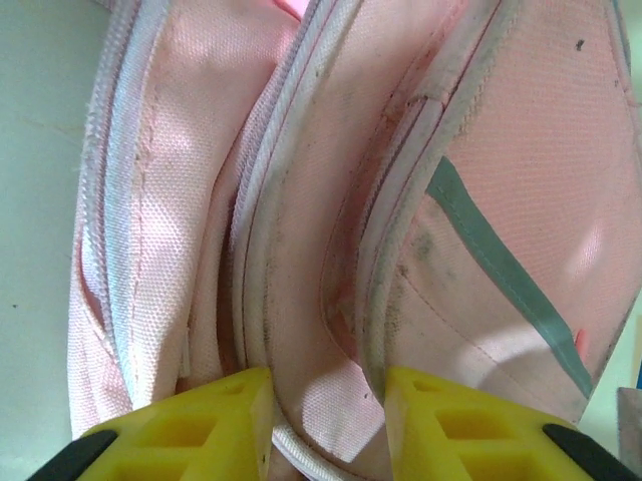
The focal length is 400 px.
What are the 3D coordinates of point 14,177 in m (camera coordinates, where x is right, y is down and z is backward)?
(-0.078, -0.016, -0.099)

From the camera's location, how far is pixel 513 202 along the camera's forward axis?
0.140 meters

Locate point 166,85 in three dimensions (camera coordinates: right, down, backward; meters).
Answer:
(-0.033, -0.033, -0.084)

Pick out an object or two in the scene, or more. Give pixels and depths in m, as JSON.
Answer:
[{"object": "backpack", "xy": [332, 200], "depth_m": 0.105}]

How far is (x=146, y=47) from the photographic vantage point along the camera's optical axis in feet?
0.267

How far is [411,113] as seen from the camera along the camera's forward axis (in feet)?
0.340

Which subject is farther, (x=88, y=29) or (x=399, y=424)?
(x=88, y=29)

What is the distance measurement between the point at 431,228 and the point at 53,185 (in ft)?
0.348

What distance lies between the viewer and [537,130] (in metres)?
0.138

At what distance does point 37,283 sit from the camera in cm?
10.6

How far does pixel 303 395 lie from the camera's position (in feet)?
0.361

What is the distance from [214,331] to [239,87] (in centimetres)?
5.9

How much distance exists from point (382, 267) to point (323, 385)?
0.130 feet

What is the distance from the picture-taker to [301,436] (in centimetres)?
11.2

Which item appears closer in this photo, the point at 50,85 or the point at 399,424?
the point at 399,424

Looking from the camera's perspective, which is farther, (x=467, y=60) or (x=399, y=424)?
(x=467, y=60)

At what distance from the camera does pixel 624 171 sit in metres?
0.180

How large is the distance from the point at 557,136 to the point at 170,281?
0.144m
